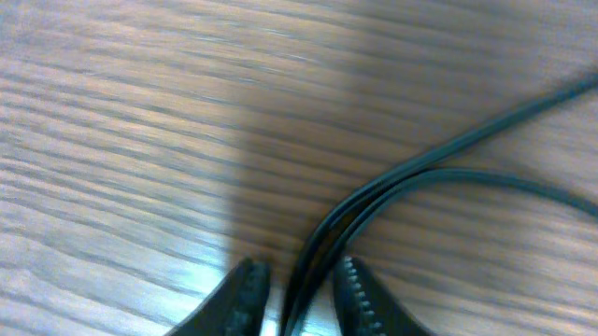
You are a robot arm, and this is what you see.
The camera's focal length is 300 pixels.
Say the depth of the point at (420, 167). [mm]
93
Determine whether the point at (533, 62) is located at a distance greater than 200 millimetres from the camera. (Y/N)
N.
how far away is the point at (108, 313) from the camera in this shot
[mm]
102
Please report the distance between the lens and the point at (341, 318). [mm]
81
what is distance of the point at (94, 235) to the camera
[mm]
101
Estimate the camera's range to the point at (141, 244). [mm]
100
Let me know the depth of the point at (214, 142). [mm]
97
